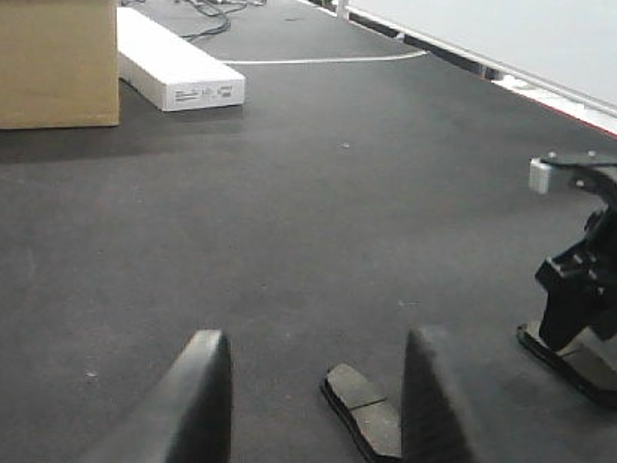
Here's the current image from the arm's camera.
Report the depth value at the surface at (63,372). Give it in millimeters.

About 563 mm.

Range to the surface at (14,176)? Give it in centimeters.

Maybe 88 cm.

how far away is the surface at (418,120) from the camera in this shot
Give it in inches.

It's roughly 47 in from the lens.

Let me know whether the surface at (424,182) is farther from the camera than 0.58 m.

yes

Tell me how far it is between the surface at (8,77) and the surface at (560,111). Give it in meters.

0.91 m or so.

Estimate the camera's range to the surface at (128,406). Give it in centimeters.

Close to 53 cm.

